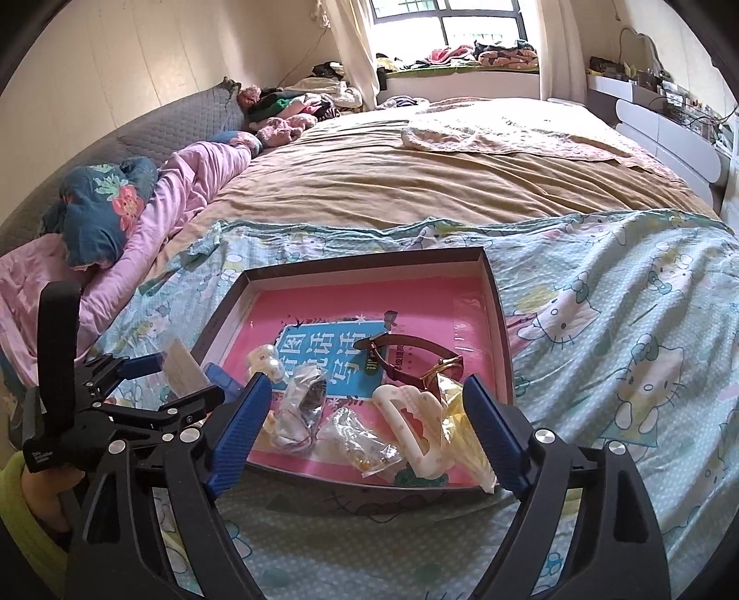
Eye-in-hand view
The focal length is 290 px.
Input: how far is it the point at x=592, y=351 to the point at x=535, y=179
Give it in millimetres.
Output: 380 mm.
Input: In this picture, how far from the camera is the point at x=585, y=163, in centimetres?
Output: 42.9 cm.
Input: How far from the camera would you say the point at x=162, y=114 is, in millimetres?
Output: 1099 mm.
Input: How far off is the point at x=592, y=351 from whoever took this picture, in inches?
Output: 7.0 in.
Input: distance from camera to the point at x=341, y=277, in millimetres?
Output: 333 mm.
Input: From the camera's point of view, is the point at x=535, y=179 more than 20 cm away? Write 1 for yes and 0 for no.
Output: 1
